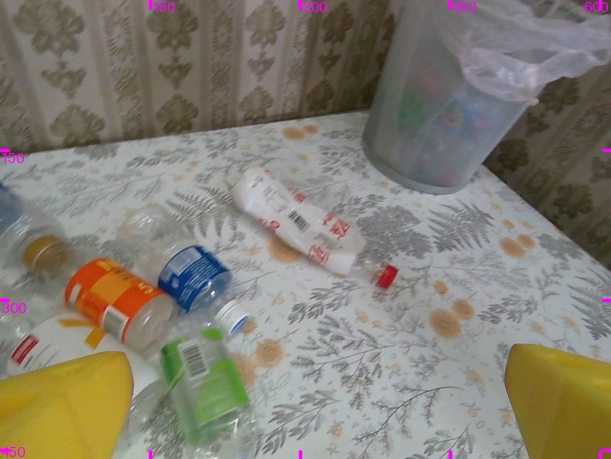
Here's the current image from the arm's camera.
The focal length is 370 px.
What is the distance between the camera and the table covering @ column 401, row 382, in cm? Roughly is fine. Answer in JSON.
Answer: {"result_cm": 39}
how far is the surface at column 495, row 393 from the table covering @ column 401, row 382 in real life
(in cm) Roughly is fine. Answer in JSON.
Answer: {"result_cm": 11}
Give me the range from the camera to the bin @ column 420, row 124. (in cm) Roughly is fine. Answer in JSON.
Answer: {"result_cm": 55}
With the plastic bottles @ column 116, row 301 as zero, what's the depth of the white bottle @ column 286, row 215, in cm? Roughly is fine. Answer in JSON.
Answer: {"result_cm": 15}
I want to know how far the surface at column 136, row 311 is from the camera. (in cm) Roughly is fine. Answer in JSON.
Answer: {"result_cm": 32}
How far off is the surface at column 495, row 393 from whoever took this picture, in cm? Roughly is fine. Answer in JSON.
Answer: {"result_cm": 41}
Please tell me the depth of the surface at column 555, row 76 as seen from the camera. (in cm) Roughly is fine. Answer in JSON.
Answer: {"result_cm": 47}
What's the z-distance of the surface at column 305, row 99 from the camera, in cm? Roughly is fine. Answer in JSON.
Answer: {"result_cm": 72}
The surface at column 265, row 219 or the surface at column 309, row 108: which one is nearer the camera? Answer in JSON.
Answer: {"result": "surface at column 265, row 219"}
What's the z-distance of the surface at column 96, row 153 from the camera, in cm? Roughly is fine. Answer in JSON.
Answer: {"result_cm": 53}
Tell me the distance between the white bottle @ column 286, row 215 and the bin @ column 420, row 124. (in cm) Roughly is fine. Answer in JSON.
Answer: {"result_cm": 25}
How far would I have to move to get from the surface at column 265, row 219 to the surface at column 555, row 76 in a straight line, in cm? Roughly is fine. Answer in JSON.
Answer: {"result_cm": 41}
